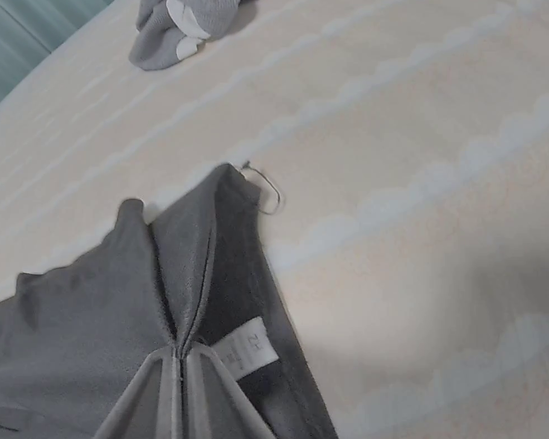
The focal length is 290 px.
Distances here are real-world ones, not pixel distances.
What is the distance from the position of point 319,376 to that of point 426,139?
122mm

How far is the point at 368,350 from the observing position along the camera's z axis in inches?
4.47

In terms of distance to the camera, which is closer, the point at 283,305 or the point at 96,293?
the point at 283,305

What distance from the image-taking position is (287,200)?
157 mm

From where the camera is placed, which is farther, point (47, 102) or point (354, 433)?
point (47, 102)

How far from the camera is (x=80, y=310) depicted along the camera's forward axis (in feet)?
0.500

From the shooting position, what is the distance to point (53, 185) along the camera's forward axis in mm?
254

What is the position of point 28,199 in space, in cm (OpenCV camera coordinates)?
(-29.8, -2.1, 26.8)

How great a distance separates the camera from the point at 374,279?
126 mm

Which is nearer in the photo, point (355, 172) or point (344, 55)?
point (355, 172)

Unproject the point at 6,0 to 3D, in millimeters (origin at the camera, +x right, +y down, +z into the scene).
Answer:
(-1258, -1150, 785)

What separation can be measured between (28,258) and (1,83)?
185.2cm

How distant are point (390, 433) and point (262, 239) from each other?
0.330ft

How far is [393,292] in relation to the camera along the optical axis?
12.1cm

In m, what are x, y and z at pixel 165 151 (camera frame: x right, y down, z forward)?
(-0.083, -0.053, 0.211)

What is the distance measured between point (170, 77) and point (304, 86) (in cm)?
15.8

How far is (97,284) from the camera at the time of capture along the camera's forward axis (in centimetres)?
15.7

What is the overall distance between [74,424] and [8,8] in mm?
1848

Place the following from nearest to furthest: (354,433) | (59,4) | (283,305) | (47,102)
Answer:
(354,433), (283,305), (47,102), (59,4)

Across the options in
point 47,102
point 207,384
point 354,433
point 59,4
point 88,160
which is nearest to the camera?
point 207,384

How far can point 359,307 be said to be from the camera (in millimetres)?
122

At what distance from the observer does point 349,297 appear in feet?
0.412

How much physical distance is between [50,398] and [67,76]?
66.5 cm
